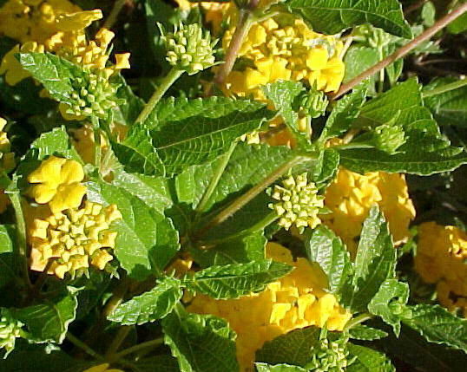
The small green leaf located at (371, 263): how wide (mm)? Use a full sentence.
The breadth of the small green leaf located at (371, 263) is about 8mm.

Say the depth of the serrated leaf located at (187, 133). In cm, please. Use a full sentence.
Along the camera's viewing axis, the serrated leaf located at (187, 133) is 20.7cm out.

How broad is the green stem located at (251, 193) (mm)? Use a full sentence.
The estimated width of the green stem located at (251, 193) is 2mm.

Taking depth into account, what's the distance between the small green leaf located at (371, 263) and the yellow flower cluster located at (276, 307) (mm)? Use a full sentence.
The estimated distance from the yellow flower cluster located at (276, 307) to the small green leaf located at (371, 263) is 24mm.

